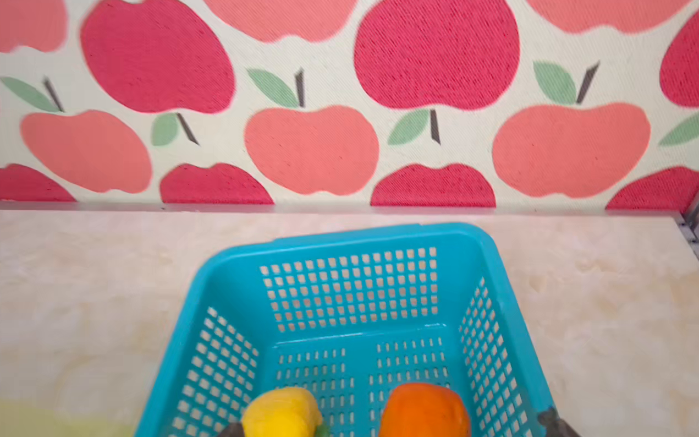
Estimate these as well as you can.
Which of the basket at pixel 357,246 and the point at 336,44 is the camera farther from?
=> the point at 336,44
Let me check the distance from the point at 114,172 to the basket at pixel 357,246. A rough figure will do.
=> 47 centimetres
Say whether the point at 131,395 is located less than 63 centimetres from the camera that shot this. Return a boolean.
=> true
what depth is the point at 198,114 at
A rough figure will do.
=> 53 centimetres
